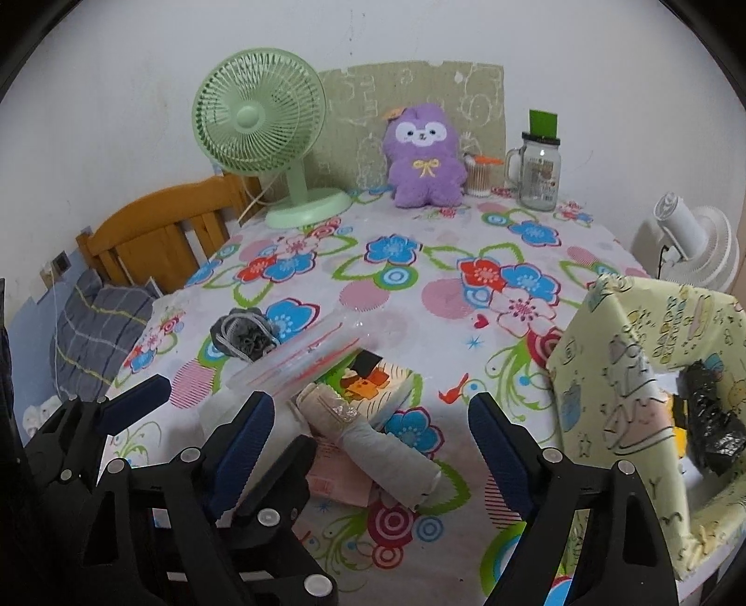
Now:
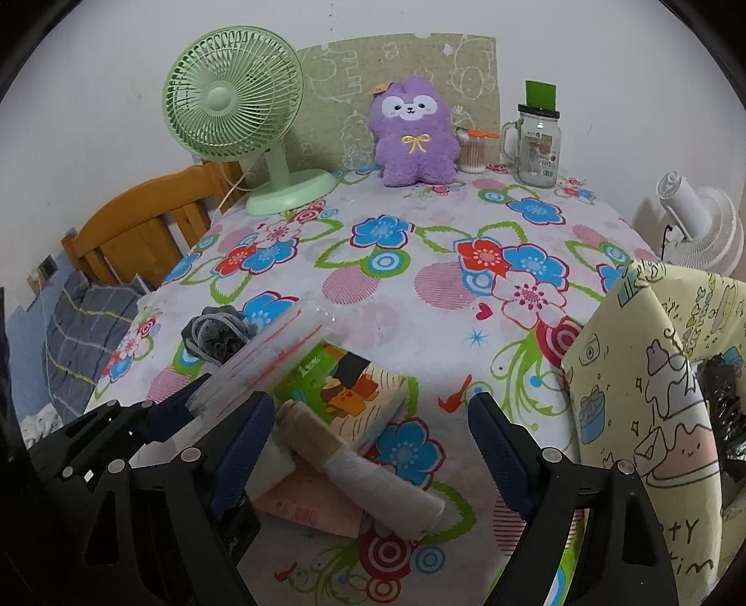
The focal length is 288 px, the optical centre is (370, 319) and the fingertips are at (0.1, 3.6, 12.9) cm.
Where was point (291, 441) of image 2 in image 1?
[315, 418]
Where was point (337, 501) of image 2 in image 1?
[351, 473]
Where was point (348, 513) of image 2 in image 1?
[359, 484]
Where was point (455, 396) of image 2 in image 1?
[454, 390]
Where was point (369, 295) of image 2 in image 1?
[381, 304]
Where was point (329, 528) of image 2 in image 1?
[343, 498]
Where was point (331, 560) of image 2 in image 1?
[342, 528]
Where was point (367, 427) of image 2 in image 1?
[379, 408]
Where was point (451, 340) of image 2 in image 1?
[452, 344]
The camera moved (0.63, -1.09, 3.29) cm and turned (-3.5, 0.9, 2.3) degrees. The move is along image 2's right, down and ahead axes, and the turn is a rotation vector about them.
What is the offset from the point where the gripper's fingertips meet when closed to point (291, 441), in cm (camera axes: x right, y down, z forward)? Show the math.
In image 1: (315, 418)
Lens distortion: too large to triangulate
Estimated depth ≈ 13.2 cm
Right of the camera ≈ -4.0 cm
Down from the camera ≈ 6.1 cm
Offset = (right, down, depth) - fingertips = (-4.0, 6.1, 13.2) - (0.1, 3.6, 12.9) = (-4.1, 2.5, 0.3) cm
Would the fingertips close on that exact spot? no
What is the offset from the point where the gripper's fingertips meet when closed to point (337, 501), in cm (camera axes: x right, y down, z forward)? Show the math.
In image 1: (351, 473)
Lens distortion: too large to triangulate
Estimated depth ≈ 12.6 cm
Right of the camera ≈ -1.7 cm
Down from the camera ≈ 9.4 cm
Offset = (right, down, depth) - fingertips = (-1.7, 9.4, 12.6) - (0.1, 3.6, 12.9) = (-1.8, 5.8, -0.3) cm
Would the fingertips close on that exact spot? no
